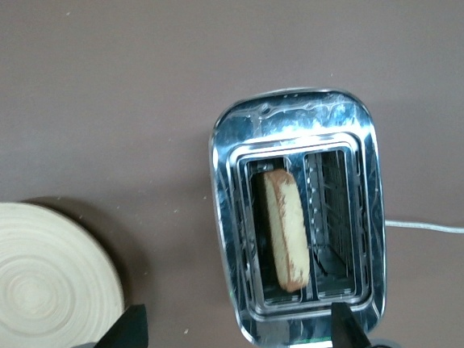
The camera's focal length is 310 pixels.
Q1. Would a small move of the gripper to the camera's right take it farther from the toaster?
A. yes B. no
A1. B.

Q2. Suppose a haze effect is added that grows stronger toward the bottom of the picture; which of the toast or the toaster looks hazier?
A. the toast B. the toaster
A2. A.

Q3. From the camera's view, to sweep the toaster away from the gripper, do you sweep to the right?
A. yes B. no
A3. A.

